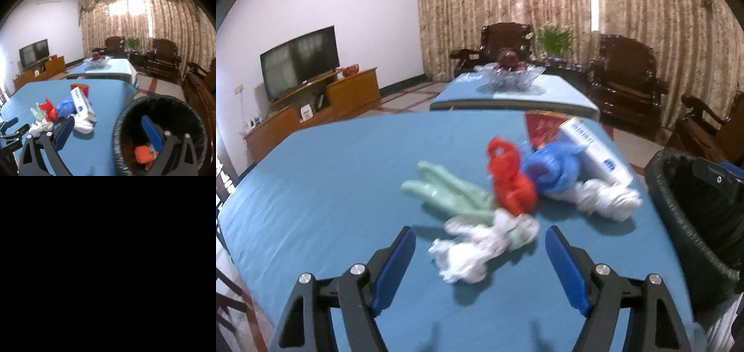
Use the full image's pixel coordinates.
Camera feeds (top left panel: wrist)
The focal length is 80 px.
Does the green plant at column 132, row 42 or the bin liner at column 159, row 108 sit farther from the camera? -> My answer is the green plant.
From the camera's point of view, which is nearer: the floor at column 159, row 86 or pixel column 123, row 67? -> Pixel column 123, row 67, by the look of it.
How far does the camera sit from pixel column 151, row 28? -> Looks like 165.9 centimetres.
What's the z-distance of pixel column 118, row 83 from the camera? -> Roughly 46.2 centimetres from the viewpoint.
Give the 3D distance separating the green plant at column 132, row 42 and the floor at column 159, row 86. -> Around 127.3 centimetres, point to point.
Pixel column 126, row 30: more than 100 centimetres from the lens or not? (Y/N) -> Y
